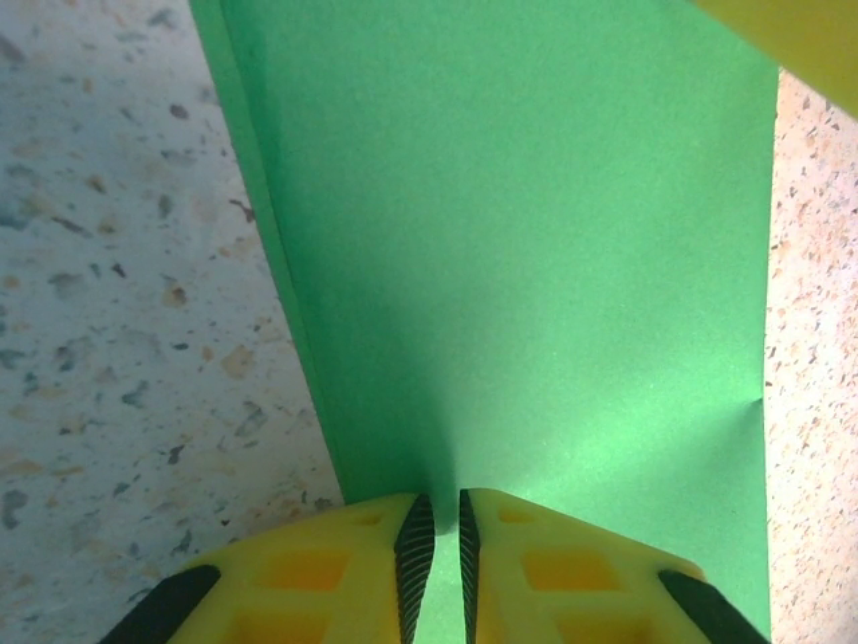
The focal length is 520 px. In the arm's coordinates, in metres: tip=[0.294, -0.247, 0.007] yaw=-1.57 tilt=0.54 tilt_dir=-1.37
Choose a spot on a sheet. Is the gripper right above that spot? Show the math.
Sheet: pixel (536, 267)
Going straight down, the gripper lands at: (436, 513)
Offset right in the image ≈ 0.018 m
Offset up in the image ≈ 0.043 m
Image right, in the arm's axes = (cos(yaw), sin(yaw)) = (cos(-1.57), sin(-1.57)) = (0.001, -1.000)
Image up, in the arm's axes = (-sin(yaw), cos(yaw)) = (1.000, 0.001)
Move = offset right * image right + offset up * image up = 0.018 * (0.001, -1.000) + 0.043 * (1.000, 0.001) = (0.043, -0.018) m
Goal = tip + move = (0.294, -0.247) + (0.043, -0.018) = (0.337, -0.265) m
Distance to move = sqrt(0.043^2 + (-0.018)^2) = 0.047 m
Lined up (within 0.02 m)? 0.047 >= 0.02, so no
